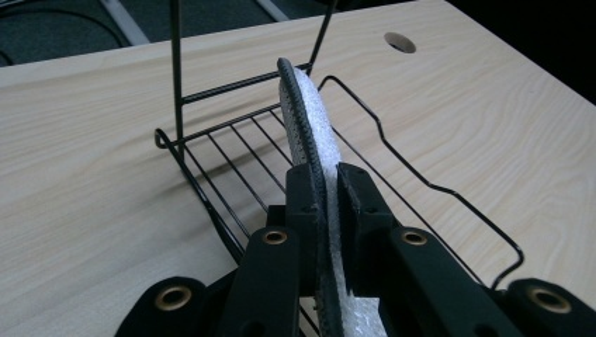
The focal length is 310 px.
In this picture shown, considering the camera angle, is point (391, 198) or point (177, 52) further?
point (391, 198)

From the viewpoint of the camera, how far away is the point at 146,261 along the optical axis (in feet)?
0.586

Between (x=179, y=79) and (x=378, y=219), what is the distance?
0.424 feet

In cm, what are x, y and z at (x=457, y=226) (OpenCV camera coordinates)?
(13.7, 5.0, 26.1)

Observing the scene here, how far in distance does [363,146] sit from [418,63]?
19.9 cm

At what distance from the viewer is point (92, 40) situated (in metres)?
1.232

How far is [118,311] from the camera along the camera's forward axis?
16.1 cm

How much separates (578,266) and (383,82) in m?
0.260

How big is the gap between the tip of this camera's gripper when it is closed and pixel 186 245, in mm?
118

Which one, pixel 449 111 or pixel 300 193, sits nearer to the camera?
pixel 300 193

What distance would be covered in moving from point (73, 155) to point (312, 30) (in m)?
0.299

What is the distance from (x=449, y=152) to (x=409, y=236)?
0.919ft

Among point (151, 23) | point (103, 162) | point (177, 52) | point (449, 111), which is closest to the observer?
point (177, 52)

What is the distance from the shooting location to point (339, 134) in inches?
11.33

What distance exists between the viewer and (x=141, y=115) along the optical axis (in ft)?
0.778

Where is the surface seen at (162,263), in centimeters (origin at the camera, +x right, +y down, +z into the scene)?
(-8.1, 5.6, 18.1)

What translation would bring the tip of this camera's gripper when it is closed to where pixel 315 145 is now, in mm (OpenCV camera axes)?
(-3, -17, 5)

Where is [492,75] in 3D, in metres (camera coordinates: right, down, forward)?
(0.291, -0.141, 0.454)

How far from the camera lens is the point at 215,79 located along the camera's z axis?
28.3cm

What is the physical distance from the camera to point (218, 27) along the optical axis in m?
1.521

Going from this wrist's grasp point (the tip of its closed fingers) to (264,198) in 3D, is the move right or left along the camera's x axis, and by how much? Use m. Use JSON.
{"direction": "left", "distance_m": 0.034}

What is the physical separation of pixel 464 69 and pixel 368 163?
0.910 ft

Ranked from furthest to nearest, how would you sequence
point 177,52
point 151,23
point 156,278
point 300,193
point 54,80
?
point 151,23 → point 54,80 → point 156,278 → point 177,52 → point 300,193

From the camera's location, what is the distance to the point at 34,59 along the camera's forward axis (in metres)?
1.103

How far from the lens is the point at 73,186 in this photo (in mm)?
192

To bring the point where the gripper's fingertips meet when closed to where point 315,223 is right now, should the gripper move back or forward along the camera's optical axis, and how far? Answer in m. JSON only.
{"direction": "back", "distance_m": 0.034}

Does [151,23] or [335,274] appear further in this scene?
[151,23]
